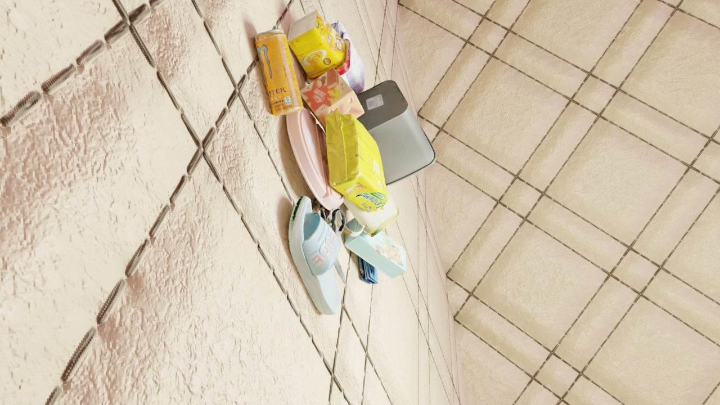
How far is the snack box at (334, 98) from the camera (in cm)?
111.3
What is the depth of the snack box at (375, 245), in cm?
127.1
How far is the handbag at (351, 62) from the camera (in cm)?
141.3
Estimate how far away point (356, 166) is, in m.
1.077
